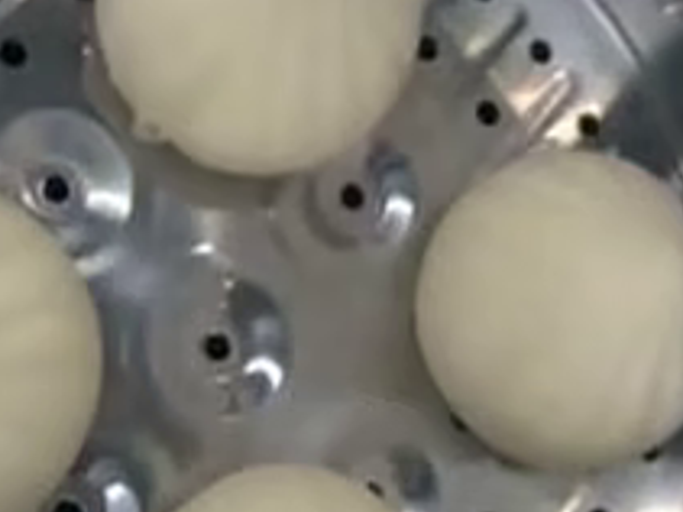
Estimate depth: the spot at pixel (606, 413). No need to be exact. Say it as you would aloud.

twenty-three centimetres

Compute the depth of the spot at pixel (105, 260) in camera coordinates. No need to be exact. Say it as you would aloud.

twenty-four centimetres

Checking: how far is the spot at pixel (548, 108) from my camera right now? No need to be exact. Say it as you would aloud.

twenty-nine centimetres

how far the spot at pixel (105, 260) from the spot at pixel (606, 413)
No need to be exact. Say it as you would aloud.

twelve centimetres

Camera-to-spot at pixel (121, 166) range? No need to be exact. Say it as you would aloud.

twenty-five centimetres

